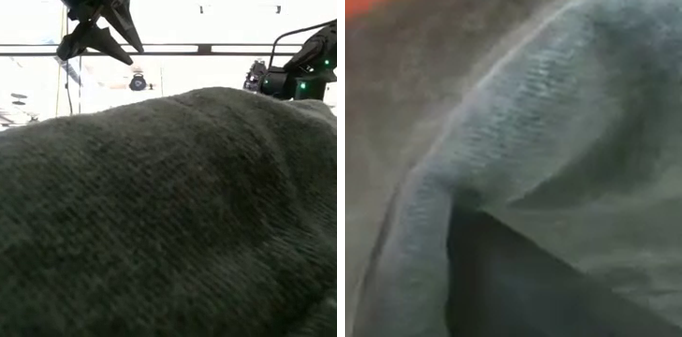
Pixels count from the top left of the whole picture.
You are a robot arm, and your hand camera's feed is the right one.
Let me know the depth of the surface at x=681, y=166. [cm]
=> 11 cm
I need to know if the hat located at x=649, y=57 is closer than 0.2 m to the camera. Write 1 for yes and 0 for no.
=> 1
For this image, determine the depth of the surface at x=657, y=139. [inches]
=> 4 in
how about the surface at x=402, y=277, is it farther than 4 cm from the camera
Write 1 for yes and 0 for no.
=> 1
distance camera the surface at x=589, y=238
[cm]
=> 12 cm
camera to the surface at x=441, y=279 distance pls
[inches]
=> 4 in
